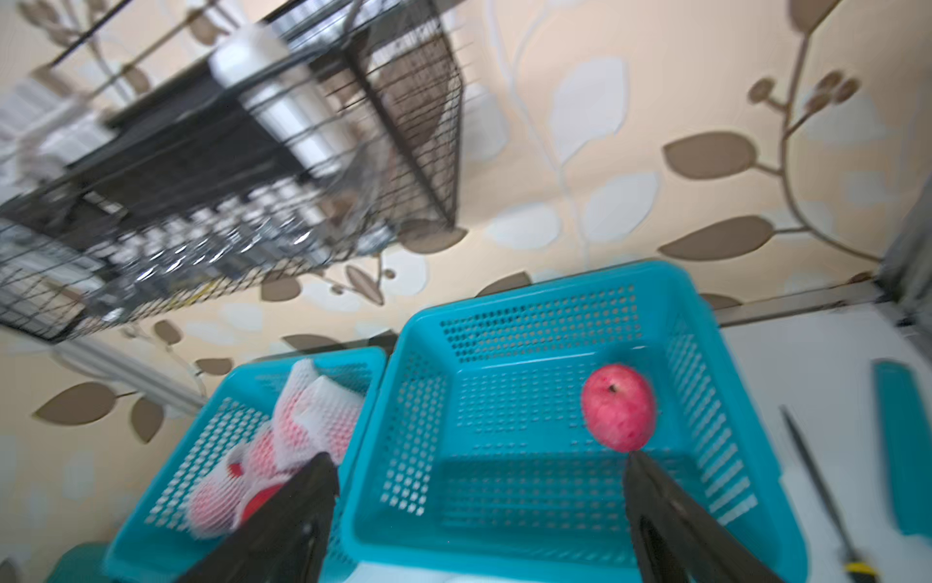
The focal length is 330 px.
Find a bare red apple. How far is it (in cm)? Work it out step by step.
Location: (619, 402)
Endpoints: (583, 413), (655, 403)
Size in pixels = sqrt((655 - 583)^2 + (413 - 403)^2) = 73 px
True size: about 6.6 cm
Distance from the camera = focal length * true size / size in pixels = 330 * 6.6 / 73 = 29.8 cm
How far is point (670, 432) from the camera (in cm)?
33.5
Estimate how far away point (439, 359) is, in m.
0.474
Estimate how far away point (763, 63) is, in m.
0.247
